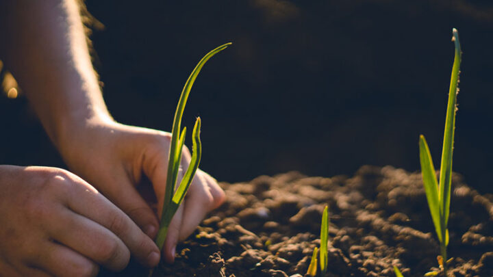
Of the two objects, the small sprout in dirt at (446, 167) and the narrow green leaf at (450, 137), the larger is the small sprout in dirt.
